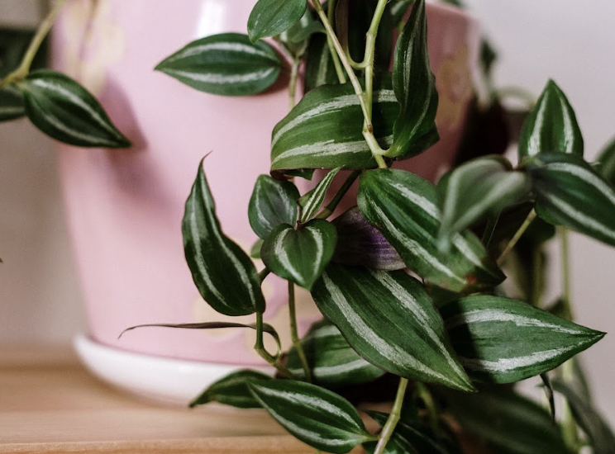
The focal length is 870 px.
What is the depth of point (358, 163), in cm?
27.6
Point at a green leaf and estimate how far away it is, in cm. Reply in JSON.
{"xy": [389, 323], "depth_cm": 26.2}
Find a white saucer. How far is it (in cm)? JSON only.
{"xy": [152, 372], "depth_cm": 34.7}
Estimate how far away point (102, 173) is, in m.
0.35
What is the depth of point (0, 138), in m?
0.46
